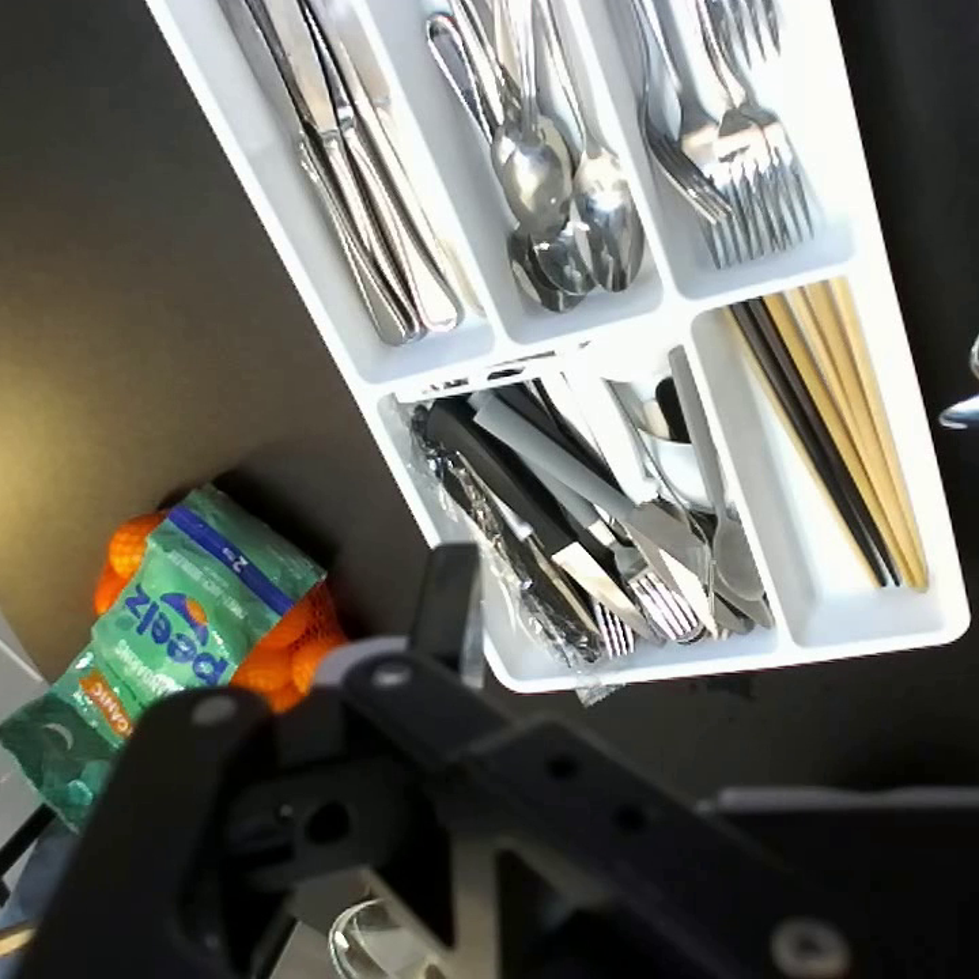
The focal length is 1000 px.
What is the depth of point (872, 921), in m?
0.077
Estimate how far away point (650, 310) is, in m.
0.484
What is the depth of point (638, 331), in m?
0.514
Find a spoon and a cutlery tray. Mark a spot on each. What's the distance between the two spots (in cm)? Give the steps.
Spoon: pixel (604, 205), depth: about 48.1 cm
Cutlery tray: pixel (514, 341), depth: about 51.1 cm
Difference across the image: about 7.6 cm
Depth difference = 51.1 - 48.1 = 3.0 cm
Straight-line distance = sqrt(difference across the image^2 + depth difference^2) = sqrt(7.6^2 + 3.0^2) = 8.2 cm
